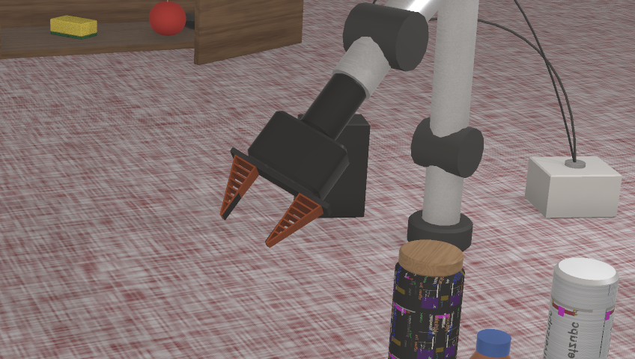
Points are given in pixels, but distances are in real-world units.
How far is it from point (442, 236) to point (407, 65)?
1.045 ft

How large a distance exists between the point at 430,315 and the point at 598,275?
0.595 feet

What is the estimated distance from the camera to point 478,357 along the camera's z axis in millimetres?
1036

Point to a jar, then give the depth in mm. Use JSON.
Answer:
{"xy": [427, 301], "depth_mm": 1153}

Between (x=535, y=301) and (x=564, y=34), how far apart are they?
1.663 m

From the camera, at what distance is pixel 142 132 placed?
1.994 metres

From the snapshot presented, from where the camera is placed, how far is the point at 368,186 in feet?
5.873

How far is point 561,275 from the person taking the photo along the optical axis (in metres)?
1.197

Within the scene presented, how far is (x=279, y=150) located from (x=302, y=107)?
95.4 centimetres

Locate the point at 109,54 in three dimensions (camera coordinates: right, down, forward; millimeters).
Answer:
(-444, -268, 2520)

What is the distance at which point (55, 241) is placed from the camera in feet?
4.995

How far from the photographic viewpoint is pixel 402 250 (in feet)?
3.837

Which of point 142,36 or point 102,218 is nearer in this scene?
point 102,218

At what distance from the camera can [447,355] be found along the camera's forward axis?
1180 millimetres

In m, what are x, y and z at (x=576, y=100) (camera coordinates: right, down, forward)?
(0.514, -0.157, 2.346)

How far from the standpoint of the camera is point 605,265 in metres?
1.221

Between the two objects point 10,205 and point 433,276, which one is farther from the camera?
point 10,205
